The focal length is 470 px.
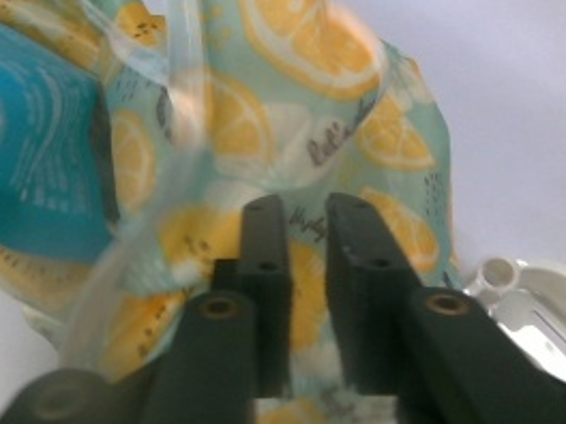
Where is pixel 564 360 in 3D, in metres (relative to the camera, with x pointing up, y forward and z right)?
(-0.068, 0.217, 0.128)

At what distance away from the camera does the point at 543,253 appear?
236mm

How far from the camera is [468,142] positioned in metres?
0.260

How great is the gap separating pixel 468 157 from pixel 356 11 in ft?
0.398

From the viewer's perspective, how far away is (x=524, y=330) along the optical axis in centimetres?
22.4

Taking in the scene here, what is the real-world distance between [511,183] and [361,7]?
0.146 meters

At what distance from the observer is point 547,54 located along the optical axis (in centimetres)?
26.3

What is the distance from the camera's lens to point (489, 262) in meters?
0.204

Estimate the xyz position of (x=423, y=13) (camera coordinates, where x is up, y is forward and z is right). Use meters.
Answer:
(0.123, 0.289, 0.086)

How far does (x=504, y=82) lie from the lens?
0.867 feet

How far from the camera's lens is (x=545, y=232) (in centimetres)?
23.8

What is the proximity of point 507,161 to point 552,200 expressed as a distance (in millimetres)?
29

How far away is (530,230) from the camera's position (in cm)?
24.0

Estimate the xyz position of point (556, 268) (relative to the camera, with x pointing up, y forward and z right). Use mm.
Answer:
(-23, 196, 112)

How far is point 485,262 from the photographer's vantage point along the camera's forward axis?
0.672 ft
